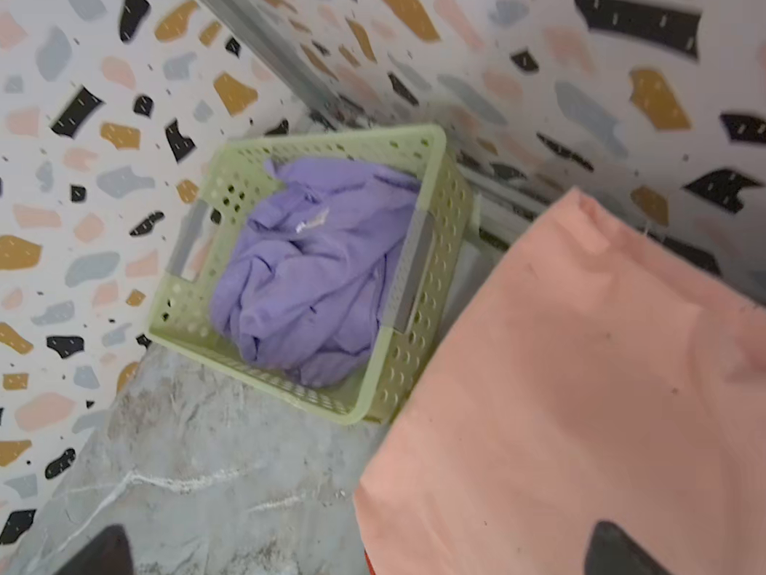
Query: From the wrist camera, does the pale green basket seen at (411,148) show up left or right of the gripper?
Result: Right for the pale green basket seen at (411,148).
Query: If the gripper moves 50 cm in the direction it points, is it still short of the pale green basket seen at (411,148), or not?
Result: No
